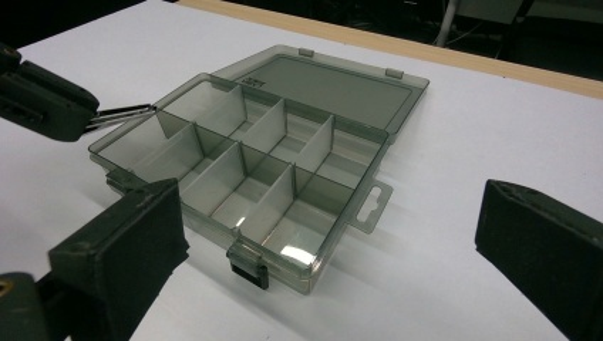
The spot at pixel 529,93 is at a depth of 332 millimeters.
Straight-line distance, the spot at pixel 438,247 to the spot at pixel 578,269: 162 millimeters.
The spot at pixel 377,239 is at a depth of 221 millimeters.
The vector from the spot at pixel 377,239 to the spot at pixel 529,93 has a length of 260 millimeters.
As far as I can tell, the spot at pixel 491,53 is 1644 millimeters from the camera.
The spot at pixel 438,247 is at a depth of 215 millimeters.
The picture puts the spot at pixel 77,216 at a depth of 242 millimeters.
